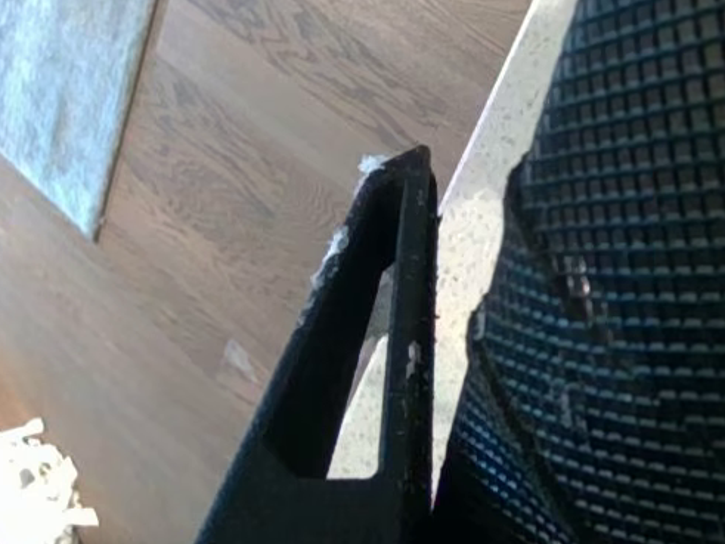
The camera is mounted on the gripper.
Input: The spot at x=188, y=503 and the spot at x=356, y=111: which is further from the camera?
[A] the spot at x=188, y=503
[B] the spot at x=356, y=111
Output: A
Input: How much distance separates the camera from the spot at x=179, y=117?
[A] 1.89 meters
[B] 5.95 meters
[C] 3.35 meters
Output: A
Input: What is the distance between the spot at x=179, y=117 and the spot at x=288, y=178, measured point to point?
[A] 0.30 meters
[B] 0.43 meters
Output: A
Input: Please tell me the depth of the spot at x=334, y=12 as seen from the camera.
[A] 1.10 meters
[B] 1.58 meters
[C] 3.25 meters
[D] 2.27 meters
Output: B
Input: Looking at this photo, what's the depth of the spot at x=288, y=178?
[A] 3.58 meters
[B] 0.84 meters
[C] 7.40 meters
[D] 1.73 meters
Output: D
